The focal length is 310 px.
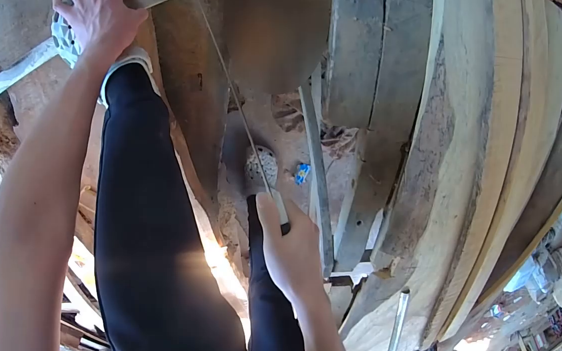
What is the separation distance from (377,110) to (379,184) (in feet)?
0.396

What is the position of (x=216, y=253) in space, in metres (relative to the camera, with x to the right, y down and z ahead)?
(-0.189, 0.233, 0.882)

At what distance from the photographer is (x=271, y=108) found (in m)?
1.026

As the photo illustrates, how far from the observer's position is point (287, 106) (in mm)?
1022

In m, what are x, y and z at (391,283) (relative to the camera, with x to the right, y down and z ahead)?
(0.183, 0.165, 0.451)

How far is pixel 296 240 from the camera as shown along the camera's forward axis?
14.10 inches

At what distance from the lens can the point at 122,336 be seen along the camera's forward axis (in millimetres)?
182

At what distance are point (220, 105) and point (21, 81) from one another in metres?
0.456

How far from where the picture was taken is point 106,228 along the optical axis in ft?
0.825

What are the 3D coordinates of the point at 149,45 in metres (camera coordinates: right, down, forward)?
(-0.226, -0.244, 0.487)

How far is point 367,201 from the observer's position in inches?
18.54

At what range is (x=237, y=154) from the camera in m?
1.065

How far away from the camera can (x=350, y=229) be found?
0.500 m

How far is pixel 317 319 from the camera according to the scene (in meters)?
0.338

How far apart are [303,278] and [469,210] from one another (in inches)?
9.92

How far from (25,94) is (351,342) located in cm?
81.5

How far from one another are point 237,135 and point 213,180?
24.4cm
